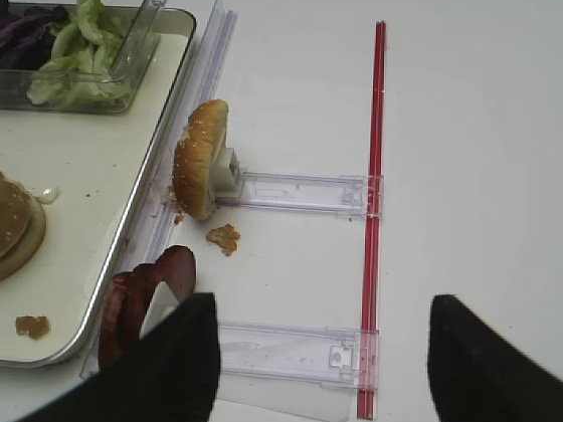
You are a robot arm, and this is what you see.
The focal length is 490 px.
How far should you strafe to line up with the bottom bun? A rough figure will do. 22 centimetres left.
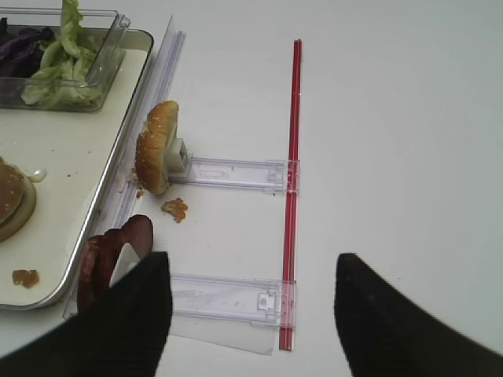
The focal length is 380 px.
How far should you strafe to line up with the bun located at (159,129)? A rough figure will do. 8 centimetres left.
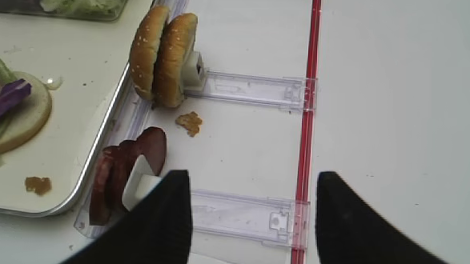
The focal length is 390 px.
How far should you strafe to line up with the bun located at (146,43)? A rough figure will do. 9 centimetres left.
